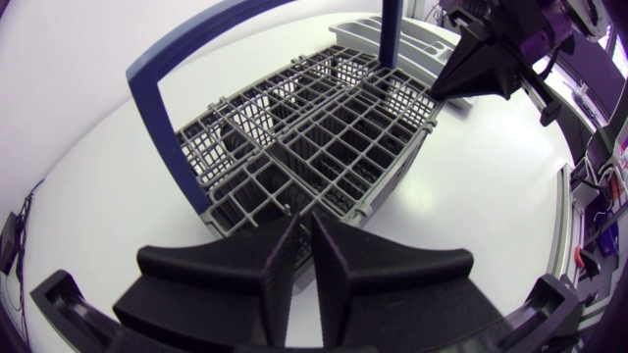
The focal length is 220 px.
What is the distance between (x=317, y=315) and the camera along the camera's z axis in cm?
17.6

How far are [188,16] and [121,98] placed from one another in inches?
11.09

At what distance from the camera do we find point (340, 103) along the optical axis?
0.18m

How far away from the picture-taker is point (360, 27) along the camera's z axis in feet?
1.55

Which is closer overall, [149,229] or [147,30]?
[149,229]

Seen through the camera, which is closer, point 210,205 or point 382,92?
point 210,205

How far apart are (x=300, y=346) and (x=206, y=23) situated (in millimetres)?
250

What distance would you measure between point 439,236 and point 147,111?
11.20 inches

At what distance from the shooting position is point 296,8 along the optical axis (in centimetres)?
64.3

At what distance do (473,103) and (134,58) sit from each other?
0.76 m

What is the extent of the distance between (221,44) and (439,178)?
2.078 feet

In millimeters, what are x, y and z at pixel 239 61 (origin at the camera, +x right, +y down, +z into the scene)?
(-154, -235, 476)

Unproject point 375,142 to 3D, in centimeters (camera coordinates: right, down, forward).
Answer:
(5.3, -1.3, 16.0)

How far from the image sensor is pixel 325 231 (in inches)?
3.06

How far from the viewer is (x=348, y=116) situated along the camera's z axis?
18.4 centimetres

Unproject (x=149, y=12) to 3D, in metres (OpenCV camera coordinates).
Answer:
(-0.375, -0.358, 0.349)

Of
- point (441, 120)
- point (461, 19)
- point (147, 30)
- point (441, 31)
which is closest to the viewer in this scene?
point (461, 19)

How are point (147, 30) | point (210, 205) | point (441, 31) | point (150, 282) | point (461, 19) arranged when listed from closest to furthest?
1. point (150, 282)
2. point (210, 205)
3. point (461, 19)
4. point (147, 30)
5. point (441, 31)

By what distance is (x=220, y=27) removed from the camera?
0.260ft

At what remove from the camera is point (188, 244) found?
0.730 feet

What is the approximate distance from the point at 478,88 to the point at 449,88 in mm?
29

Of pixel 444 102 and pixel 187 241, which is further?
pixel 187 241

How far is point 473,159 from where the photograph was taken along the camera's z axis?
277 mm
